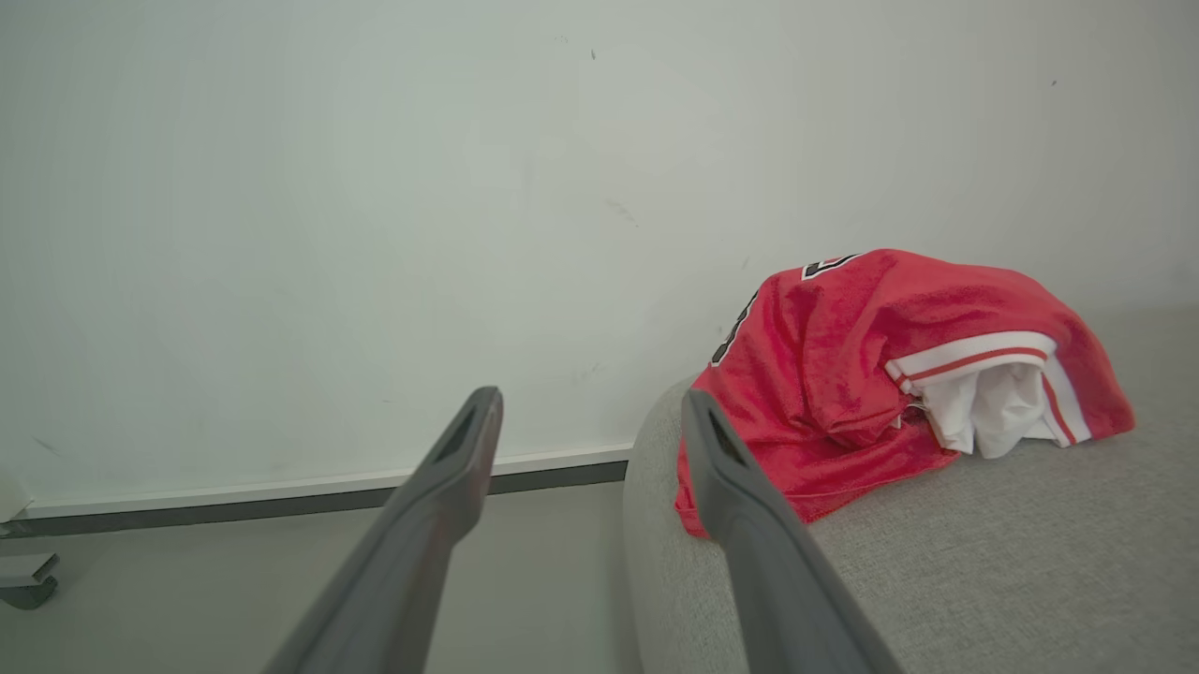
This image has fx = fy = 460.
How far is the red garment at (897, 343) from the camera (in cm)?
24.1
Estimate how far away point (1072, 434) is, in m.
0.229
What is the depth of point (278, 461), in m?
0.684
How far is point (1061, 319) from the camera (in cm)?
20.1
